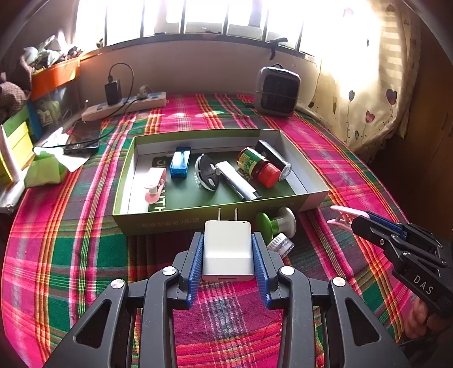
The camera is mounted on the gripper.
1. What are the camera-frame x, y, z coordinates of the dark phone, in m? The axes are x right, y down, z forward.
[-0.306, -0.133, 0.267]
2. What are the camera-frame x, y, z coordinates of the white charger, in m? The axes are x right, y down, z forward.
[0.001, 0.035, 0.105]
3. What is the camera-relative position of the power strip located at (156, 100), in m, with the axes x right, y down, z forward?
[-0.183, -0.242, 0.386]
4. Along the camera axes (x right, y down, z forward), how far is the jar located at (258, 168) from the camera in each direction? Give signed values in m.
[0.041, -0.031, 0.215]
